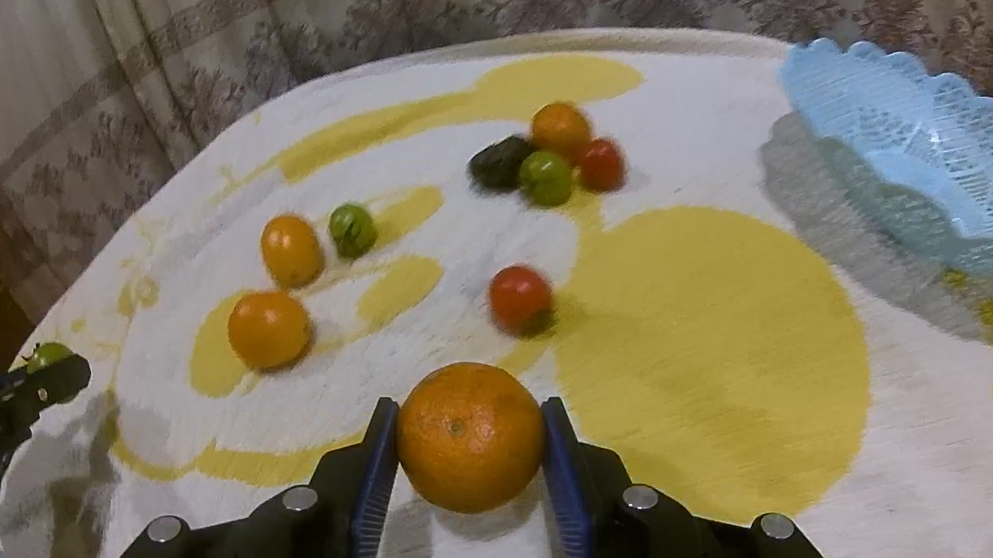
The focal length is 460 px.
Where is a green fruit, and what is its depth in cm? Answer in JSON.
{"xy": [351, 225], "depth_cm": 24.1}
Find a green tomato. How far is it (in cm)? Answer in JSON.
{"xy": [544, 171], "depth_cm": 23.2}
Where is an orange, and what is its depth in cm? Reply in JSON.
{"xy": [469, 432], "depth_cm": 10.0}
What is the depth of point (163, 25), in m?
0.463
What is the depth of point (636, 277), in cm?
19.2
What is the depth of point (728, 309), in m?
0.166
